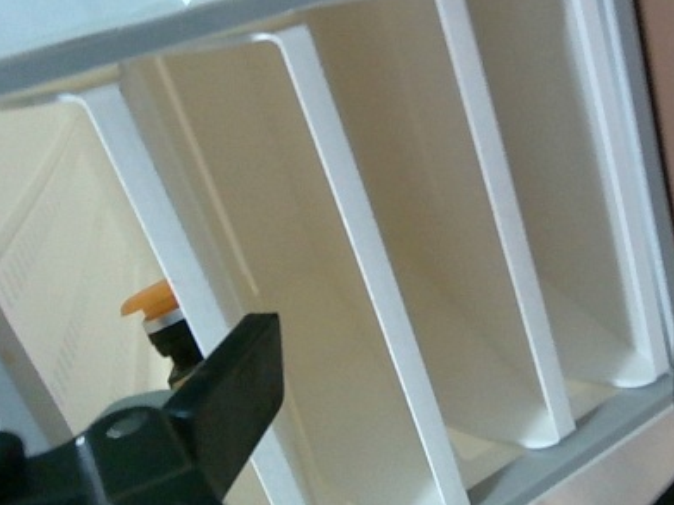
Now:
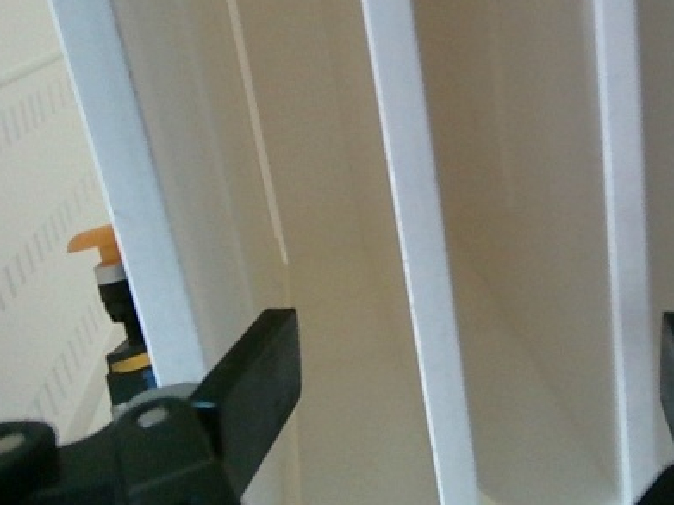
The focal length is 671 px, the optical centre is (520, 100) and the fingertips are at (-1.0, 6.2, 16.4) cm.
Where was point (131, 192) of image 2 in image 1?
[179, 264]
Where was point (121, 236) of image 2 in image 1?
[180, 298]
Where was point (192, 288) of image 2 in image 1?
[227, 321]
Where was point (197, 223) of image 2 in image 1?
[217, 278]
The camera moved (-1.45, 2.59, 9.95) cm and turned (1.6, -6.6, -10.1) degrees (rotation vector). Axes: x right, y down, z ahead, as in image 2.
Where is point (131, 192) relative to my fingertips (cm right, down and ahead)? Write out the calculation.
In image 1: (179, 264)
Lens distortion: small
Corrected for the turn = (179, 264) rotated by (-1.6, 6.6, 10.1) degrees = (246, 222)
Disparity in x = 246 − 131 = 115 px
Pixels from centre = 246 − 520 = -274 px
Depth = (focal length × move right − pixels from centre × move ahead) ÷ disparity = (671 × (-1.45) − (-274) × 9.95) ÷ 115 = (-972.95 − (-2726.3)) ÷ 115 = 1753.35 ÷ 115 = 15.2 cm
Right of the camera = (x − centre x) × depth ÷ focal length = (131 − 520) × 15.2 ÷ 671 = -8.8 cm
Down from the camera = (y − centre y) × depth ÷ focal length = (192 − 100) × 15.2 ÷ 671 = 2.1 cm
Offset = (right, down, depth) − fingertips = (-8.8, 2.1, 15.2) − (-1.0, 6.2, 16.4) = (-7.8, -4.1, -1.2) cm
Between the fingers? no
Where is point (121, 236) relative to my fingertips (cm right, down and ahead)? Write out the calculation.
In image 1: (180, 298)
Lens distortion: small
Corrected for the turn = (180, 298) rotated by (-1.6, 6.6, 10.1) degrees = (241, 254)
Disparity in x = 241 − 121 = 120 px
Pixels from centre = 241 − 520 = -279 px
Depth = (focal length × move right − pixels from centre × move ahead) ÷ disparity = (671 × (-1.45) − (-279) × 9.95) ÷ 120 = (-972.95 − (-2776.05)) ÷ 120 = 1803.1 ÷ 120 = 15.0 cm
Right of the camera = (x − centre x) × depth ÷ focal length = (121 − 520) × 15.0 ÷ 671 = -8.9 cm
Down from the camera = (y − centre y) × depth ÷ focal length = (236 − 100) × 15.0 ÷ 671 = 3.0 cm
Offset = (right, down, depth) − fingertips = (-8.9, 3.0, 15.0) − (-1.0, 6.2, 16.4) = (-7.9, -3.2, -1.4) cm
Between the fingers? no
